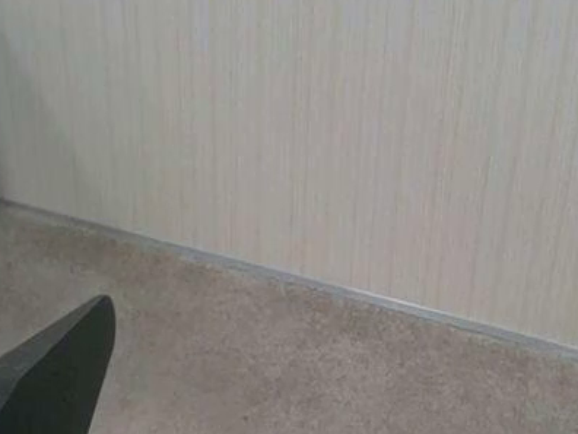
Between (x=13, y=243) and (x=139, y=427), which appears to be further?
(x=13, y=243)

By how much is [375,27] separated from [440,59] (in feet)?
0.26

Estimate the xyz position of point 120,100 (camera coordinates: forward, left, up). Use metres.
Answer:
(0.983, 0.221, 0.115)

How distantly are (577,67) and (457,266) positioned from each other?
9.21 inches

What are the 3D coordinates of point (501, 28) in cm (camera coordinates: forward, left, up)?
(78.5, -23.6, 15.6)

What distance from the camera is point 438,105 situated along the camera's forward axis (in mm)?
835

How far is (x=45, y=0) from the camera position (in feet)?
3.17

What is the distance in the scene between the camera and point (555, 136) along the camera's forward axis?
2.627 ft

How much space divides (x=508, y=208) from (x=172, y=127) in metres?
0.44

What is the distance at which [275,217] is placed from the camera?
96.1 centimetres

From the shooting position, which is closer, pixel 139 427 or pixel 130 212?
pixel 139 427

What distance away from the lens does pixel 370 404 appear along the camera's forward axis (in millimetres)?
796

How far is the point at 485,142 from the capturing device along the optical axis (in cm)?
83.1

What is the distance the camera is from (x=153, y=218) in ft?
3.39

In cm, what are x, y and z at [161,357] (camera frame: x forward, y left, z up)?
(85.3, 14.9, -12.6)

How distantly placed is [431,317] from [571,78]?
0.29 meters

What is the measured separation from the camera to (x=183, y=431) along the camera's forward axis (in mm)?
757

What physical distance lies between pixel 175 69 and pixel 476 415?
0.49 m

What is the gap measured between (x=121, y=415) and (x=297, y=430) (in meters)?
0.19

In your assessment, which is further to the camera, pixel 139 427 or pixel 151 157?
pixel 151 157

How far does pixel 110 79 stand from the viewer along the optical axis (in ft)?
3.21
